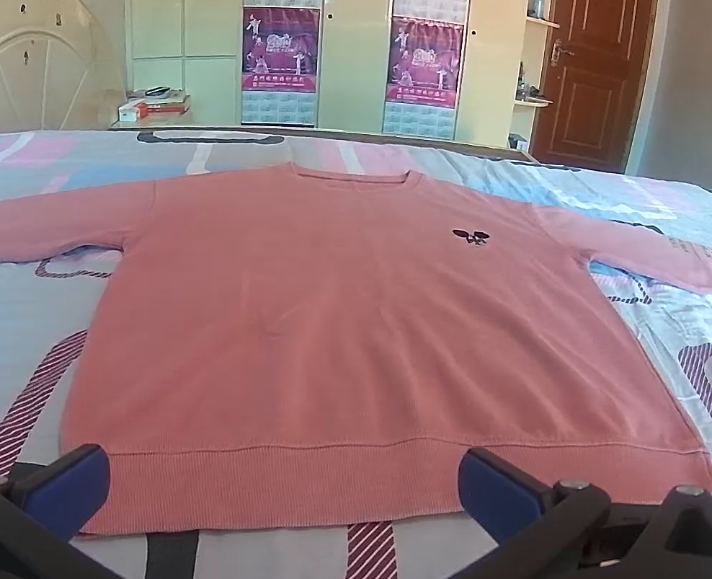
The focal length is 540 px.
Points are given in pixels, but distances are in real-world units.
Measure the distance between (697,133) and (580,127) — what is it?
0.84m

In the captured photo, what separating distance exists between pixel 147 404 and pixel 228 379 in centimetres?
6.2

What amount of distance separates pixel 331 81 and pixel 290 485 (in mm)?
2630

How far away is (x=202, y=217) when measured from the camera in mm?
595

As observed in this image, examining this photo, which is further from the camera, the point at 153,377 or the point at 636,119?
the point at 636,119

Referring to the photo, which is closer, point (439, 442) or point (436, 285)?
point (439, 442)

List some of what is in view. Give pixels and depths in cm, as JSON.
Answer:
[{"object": "cream headboard", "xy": [4, 51], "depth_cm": 119.5}, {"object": "pink long-sleeved sweater", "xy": [357, 339], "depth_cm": 43.0}]

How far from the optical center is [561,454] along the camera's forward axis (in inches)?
13.55

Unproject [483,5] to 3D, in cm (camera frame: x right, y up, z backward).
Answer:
(70.4, 148.5, -251.6)

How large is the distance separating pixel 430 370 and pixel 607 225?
1.575 ft

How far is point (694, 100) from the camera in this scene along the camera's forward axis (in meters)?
2.82

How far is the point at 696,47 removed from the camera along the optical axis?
271.3 cm

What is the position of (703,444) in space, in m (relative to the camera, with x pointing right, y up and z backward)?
(0.289, -0.118, -0.363)

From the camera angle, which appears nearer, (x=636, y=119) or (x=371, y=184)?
(x=371, y=184)

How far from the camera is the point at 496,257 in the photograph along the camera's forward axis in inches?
23.47

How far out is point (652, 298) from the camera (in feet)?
1.88

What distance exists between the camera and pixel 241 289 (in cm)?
47.7

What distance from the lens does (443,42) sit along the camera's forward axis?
102.47 inches
